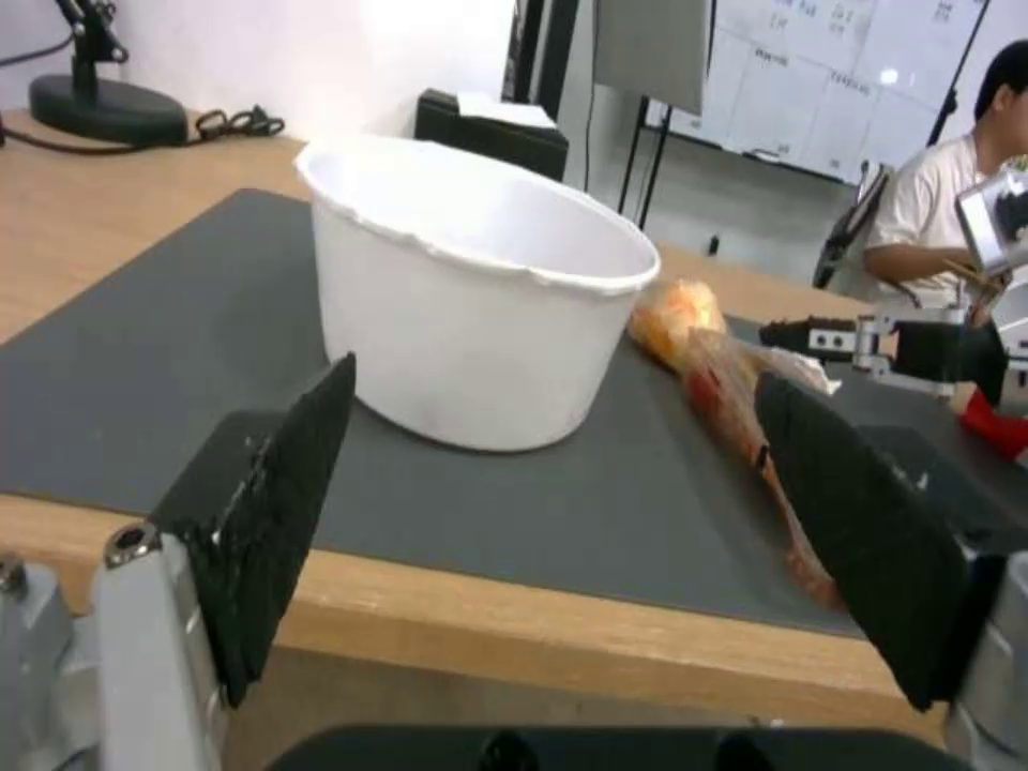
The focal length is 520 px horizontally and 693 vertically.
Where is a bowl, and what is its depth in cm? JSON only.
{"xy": [482, 322], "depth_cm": 26.7}
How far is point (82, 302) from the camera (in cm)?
32.3
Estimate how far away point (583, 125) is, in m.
2.742
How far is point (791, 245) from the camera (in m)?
3.095
